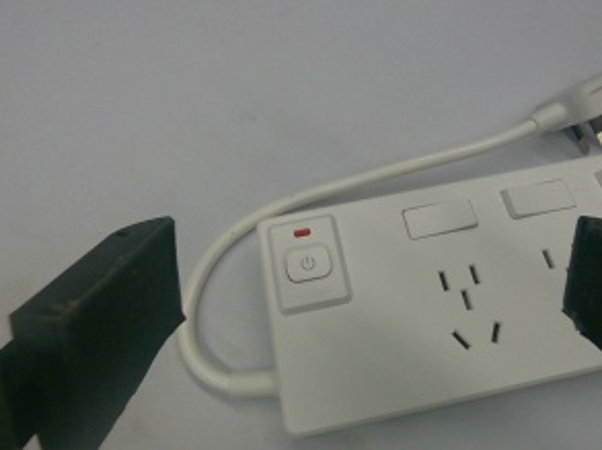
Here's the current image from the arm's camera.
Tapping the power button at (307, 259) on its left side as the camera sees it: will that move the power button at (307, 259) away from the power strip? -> No
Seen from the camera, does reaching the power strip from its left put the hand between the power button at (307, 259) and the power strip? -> Yes
